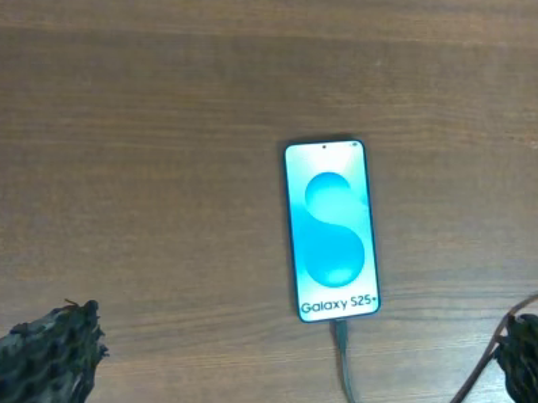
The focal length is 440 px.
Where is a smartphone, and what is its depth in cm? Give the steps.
Location: (324, 164)
Edges: (322, 142), (340, 316)
Size in the image = sqrt((340 - 322)^2 + (316 - 142)^2) = 175 px
Actual size ≈ 15.6 cm
Distance from the camera = focal length * actual size / size in the image = 440 * 15.6 / 175 = 39.2 cm
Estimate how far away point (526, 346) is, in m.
0.090
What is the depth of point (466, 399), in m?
0.416
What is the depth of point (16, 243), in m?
0.354
